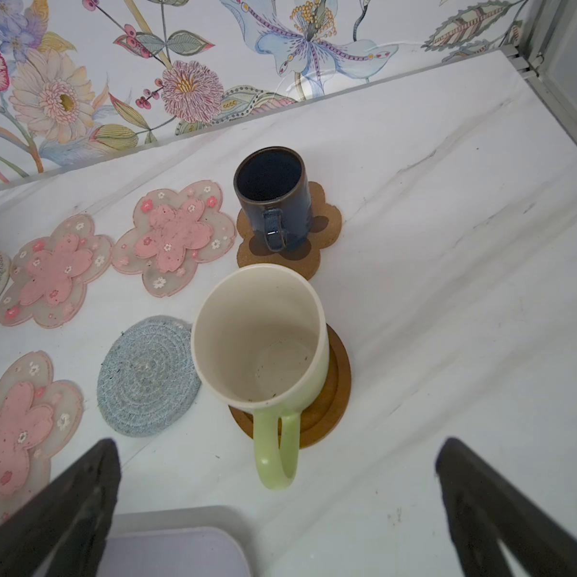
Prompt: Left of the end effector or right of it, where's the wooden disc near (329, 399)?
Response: Right

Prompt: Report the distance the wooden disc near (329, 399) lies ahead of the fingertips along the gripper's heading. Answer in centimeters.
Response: 12.7cm

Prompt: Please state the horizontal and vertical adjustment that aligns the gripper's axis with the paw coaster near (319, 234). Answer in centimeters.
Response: Right by 5.1cm, down by 3.1cm

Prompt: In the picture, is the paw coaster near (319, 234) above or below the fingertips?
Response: Above

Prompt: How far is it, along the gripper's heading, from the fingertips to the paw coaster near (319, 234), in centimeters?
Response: 25.5cm

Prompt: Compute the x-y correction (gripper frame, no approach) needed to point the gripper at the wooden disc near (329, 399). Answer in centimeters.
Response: Right by 4.7cm, down by 11.5cm

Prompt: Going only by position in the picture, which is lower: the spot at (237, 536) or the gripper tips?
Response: The spot at (237, 536)

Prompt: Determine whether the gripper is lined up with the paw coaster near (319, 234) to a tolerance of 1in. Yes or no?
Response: No

